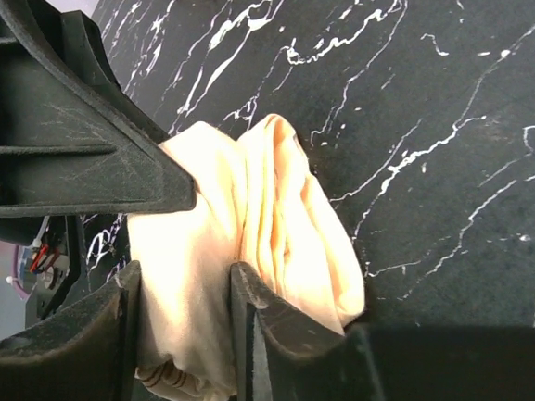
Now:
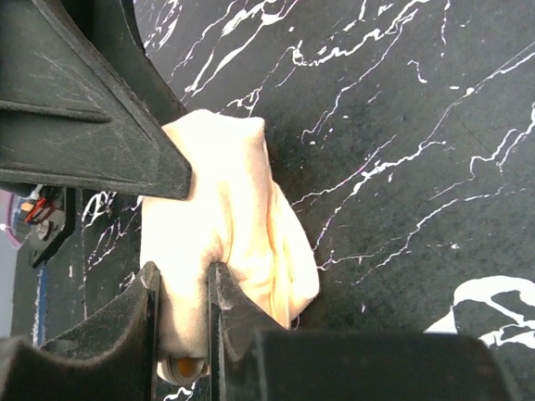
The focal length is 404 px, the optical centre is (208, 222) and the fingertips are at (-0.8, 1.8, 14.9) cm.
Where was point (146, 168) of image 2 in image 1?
[153, 186]
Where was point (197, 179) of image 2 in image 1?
[200, 188]
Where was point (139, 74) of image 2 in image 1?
[127, 108]
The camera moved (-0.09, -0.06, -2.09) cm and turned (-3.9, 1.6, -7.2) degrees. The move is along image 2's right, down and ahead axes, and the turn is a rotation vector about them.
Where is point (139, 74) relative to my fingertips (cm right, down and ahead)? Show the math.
Match in image 1: (127, 108)
Lens distortion: small
Corrected for the turn = (127, 108) rotated by (3.9, -1.6, 7.2) degrees = (130, 67)
Parallax in x = 130 - 139 = -9 px, too small to triangulate
Estimated depth ≈ 20.5 cm
Right of the camera = (x - centre x) * depth / focal length = (139 - 208) * 20.5 / 404 = -3.5 cm
Down from the camera = (y - centre y) * depth / focal length = (74 - 222) * 20.5 / 404 = -7.5 cm
Offset = (right, down, depth) - fingertips = (-3.5, -7.5, 20.5) - (-0.8, 1.8, 14.9) = (-2.7, -9.3, 5.6) cm
Between the fingers? no
